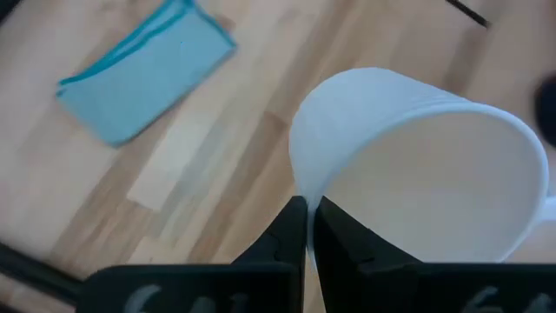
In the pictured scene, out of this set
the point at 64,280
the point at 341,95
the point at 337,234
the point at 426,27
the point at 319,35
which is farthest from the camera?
the point at 426,27

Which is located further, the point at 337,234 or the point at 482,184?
the point at 482,184

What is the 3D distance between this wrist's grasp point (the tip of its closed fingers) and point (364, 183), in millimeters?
52

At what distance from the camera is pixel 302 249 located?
6.8 cm

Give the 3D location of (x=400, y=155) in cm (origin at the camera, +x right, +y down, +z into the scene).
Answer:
(6.1, -0.2, 14.4)

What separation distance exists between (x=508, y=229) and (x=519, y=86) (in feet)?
1.723

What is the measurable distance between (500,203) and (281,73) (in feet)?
1.095

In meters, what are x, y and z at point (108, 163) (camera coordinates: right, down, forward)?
(-0.216, 0.004, 0.349)

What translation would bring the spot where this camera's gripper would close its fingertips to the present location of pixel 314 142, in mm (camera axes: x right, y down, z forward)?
(4, -26, 7)

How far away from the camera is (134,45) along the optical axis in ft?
1.205

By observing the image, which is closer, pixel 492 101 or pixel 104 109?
pixel 104 109

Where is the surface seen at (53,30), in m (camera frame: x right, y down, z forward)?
(-0.290, -0.164, 0.355)

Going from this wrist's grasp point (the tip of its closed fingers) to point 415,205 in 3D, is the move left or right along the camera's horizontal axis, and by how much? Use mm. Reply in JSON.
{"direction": "right", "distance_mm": 60}

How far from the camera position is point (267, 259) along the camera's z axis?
6.0 cm

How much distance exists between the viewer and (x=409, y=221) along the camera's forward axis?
14.6 cm

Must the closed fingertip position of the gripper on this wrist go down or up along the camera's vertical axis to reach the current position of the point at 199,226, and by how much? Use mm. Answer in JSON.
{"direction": "down", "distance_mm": 67}

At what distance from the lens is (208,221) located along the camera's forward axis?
0.365 metres

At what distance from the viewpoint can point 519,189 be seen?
12.3 cm

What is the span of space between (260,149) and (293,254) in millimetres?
332

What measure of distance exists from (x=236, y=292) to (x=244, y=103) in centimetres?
37.4

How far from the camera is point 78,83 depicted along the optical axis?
0.348m

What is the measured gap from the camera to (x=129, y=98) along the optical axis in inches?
13.73

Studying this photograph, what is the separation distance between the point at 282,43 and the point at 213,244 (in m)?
0.303

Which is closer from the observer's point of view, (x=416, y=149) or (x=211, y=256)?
(x=416, y=149)

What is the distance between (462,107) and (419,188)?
6.6 cm

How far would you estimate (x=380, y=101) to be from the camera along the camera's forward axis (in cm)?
10.6

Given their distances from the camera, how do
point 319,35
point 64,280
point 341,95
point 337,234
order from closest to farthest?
point 337,234
point 341,95
point 64,280
point 319,35
